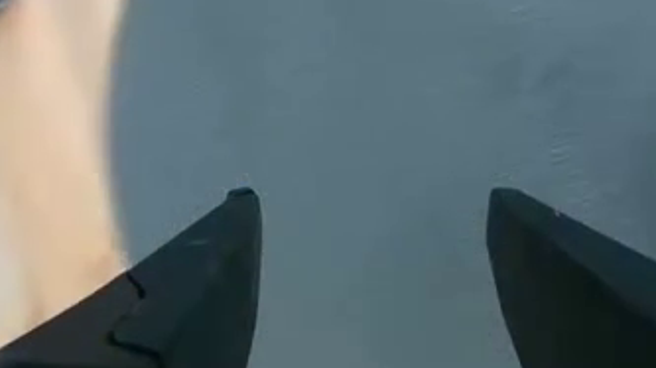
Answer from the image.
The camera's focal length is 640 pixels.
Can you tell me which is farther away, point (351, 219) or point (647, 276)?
Point (351, 219).
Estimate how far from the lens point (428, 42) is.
~0.249 m.
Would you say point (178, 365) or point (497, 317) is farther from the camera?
Point (497, 317).
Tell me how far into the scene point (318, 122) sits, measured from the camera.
~0.260 m.
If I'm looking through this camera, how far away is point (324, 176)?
~0.258 m.
